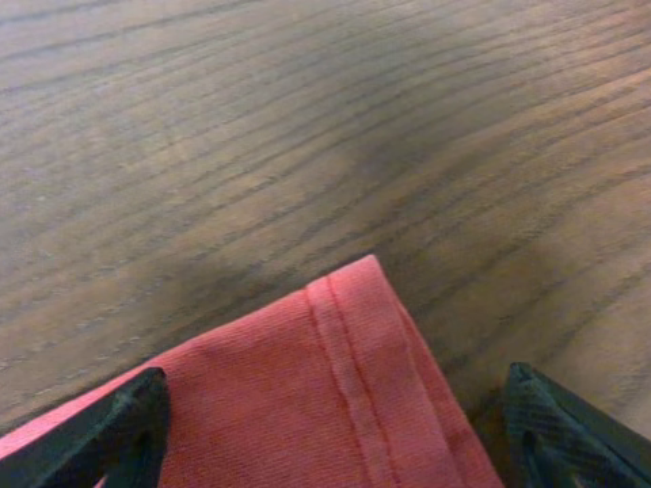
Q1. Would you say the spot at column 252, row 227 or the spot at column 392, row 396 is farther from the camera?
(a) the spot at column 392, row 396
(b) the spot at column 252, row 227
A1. (b) the spot at column 252, row 227

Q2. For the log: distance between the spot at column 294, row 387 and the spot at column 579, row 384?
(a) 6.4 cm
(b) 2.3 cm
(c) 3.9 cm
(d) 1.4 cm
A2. (a) 6.4 cm

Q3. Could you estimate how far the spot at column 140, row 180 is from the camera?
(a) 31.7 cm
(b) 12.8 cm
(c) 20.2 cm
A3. (b) 12.8 cm

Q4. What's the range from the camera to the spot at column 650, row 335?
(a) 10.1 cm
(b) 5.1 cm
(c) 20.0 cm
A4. (a) 10.1 cm

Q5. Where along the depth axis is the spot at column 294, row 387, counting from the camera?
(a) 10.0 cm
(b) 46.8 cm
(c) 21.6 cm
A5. (a) 10.0 cm

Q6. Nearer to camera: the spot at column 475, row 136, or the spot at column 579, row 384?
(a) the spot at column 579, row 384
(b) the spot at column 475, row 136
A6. (a) the spot at column 579, row 384

